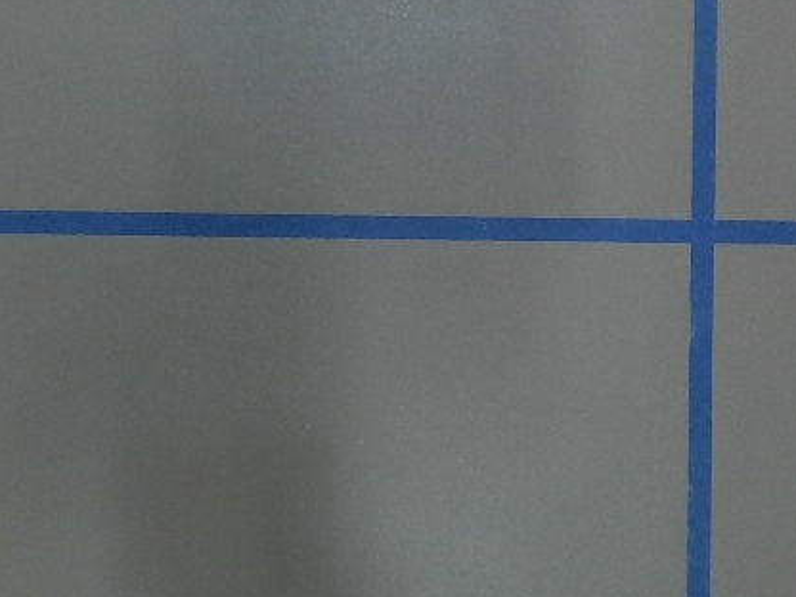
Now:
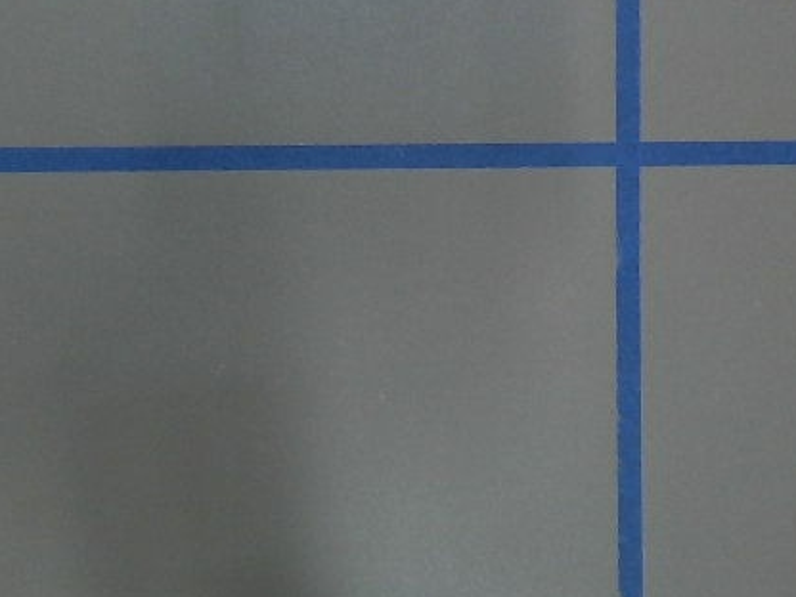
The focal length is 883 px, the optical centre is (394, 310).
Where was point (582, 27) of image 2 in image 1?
[660, 108]
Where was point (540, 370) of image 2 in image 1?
[613, 439]
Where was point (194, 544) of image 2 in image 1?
out of view
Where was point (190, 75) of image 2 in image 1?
[282, 150]
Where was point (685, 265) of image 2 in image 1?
[758, 340]
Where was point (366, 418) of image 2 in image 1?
[443, 481]
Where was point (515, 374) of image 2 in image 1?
[589, 442]
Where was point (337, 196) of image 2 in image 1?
[420, 267]
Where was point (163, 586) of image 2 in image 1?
out of view
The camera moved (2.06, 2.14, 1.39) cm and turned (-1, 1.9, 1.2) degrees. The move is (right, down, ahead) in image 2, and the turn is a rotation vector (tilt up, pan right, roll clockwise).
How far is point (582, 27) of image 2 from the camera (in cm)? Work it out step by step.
In image 1: (660, 108)
Lens distortion: small
Corrected for the turn = (660, 108) rotated by (1, -1.9, -1.2) degrees = (625, 88)
Disparity in y = 88 - 27 = 61 px
Pixels from centre = 88 - 310 = -222 px
Depth = (focal length × move down - pixels from centre × move ahead) / disparity = (883 × 2.14 - (-222) × 1.39) / 61 = (1889.62 - (-308.58)) / 61 = 2198.2 / 61 = 36.0 cm
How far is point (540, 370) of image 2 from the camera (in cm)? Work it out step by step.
In image 1: (613, 439)
Lens distortion: small
Corrected for the turn = (613, 439) rotated by (1, -1.9, -1.2) degrees = (584, 418)
Disparity in y = 418 - 370 = 48 px
Pixels from centre = 418 - 310 = 108 px
Depth = (focal length × move down - pixels from centre × move ahead) / disparity = (883 × 2.14 - 108 × 1.39) / 48 = (1889.62 - 150.12) / 48 = 1739.5 / 48 = 36.2 cm
